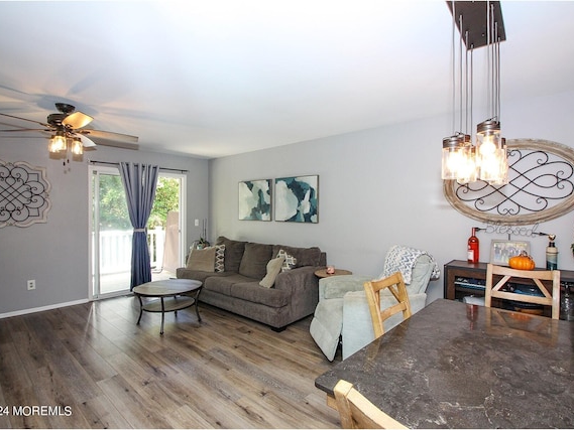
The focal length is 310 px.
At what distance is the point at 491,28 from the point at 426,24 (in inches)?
13.9

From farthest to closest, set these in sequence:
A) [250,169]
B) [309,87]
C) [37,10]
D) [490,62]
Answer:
[250,169] → [309,87] → [490,62] → [37,10]

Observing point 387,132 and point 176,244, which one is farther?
point 176,244

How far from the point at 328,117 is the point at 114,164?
3538mm

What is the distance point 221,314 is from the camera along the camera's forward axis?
13.3ft

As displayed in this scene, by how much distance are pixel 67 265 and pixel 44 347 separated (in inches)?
66.2

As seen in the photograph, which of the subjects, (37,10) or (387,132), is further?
(387,132)

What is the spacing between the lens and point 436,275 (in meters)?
3.03

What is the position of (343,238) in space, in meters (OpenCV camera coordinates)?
(0.77, 0.31, 4.13)

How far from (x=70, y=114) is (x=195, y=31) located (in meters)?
1.71

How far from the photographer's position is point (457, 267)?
110 inches

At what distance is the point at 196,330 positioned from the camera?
3522 millimetres

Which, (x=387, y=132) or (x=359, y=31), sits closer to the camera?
(x=359, y=31)

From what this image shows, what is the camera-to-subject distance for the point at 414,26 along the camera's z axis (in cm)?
174

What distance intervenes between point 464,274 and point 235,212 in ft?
13.0

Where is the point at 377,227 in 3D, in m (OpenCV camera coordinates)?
(1.13, 0.15, 3.78)

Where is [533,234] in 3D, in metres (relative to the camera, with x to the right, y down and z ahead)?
(2.28, 0.18, 2.78)

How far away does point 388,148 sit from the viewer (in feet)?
12.0

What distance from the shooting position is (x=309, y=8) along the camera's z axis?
1583 millimetres

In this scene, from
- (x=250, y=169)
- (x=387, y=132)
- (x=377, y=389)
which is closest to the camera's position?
(x=377, y=389)

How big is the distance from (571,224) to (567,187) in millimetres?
318

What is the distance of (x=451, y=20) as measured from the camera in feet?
5.53

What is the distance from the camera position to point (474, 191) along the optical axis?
3084mm
